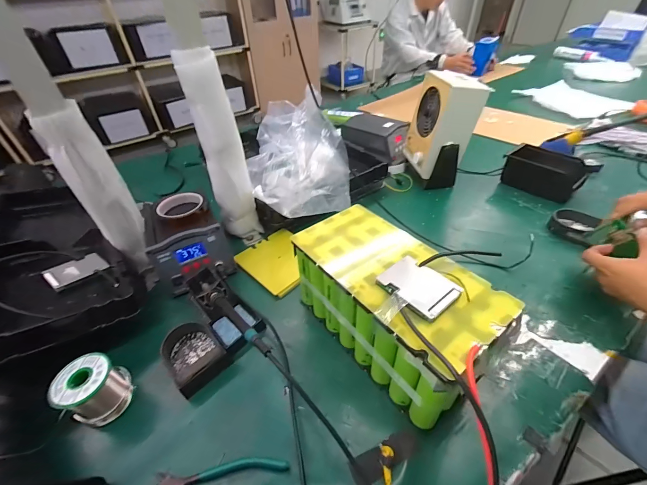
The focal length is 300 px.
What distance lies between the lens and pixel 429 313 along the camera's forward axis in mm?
318

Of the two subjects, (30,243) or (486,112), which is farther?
(486,112)

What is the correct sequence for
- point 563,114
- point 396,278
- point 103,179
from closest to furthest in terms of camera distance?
1. point 396,278
2. point 103,179
3. point 563,114

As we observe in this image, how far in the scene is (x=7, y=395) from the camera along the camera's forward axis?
0.388 metres

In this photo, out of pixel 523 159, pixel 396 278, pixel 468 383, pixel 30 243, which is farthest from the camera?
pixel 523 159

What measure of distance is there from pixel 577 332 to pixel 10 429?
776 mm

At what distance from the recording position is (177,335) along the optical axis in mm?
473

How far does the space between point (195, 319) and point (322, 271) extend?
0.304 meters

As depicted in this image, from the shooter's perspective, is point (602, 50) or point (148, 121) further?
point (148, 121)

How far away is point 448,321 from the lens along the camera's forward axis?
0.319 metres

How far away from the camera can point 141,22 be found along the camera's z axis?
2.026 metres

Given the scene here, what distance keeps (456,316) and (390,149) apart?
64.1 cm

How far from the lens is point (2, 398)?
0.372 meters

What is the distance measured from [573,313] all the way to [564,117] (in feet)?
3.262

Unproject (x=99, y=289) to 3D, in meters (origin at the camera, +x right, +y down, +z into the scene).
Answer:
(-0.372, 0.078, 0.498)

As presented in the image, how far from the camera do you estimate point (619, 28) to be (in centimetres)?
158.2

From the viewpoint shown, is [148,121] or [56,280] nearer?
[56,280]

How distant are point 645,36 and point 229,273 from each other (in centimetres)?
224.5

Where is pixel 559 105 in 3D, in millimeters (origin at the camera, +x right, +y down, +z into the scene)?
(937, -542, 1187)

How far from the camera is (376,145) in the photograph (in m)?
0.848

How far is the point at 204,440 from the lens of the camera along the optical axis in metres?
0.389

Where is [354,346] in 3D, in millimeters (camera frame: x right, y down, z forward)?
(44, 149, 428)

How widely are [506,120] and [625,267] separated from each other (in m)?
0.861
